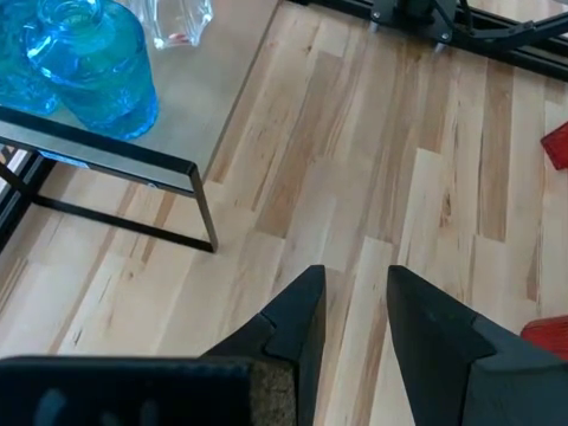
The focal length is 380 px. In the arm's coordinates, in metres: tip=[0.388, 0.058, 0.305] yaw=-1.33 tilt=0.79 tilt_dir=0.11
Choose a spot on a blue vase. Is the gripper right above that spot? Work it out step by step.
Blue vase: at (85, 40)
Going straight down, the gripper lands at: (298, 362)
Gap right in the image: about -0.146 m
Gap up in the image: about 0.161 m
Image right, in the arm's axes = (cos(yaw), sin(yaw)) = (cos(-1.33), sin(-1.33)) = (0.238, -0.971)
Image up, in the arm's axes = (-sin(yaw), cos(yaw)) = (0.971, 0.238)
Move = gap right * image right + gap up * image up = -0.146 * (0.238, -0.971) + 0.161 * (0.971, 0.238) = (0.122, 0.180) m
Goal = tip + move = (0.388, 0.058) + (0.122, 0.180) = (0.510, 0.238) m
Distance to move = sqrt(0.122^2 + 0.180^2) = 0.217 m
Lined up (within 0.02 m)? 0.217 >= 0.02, so no
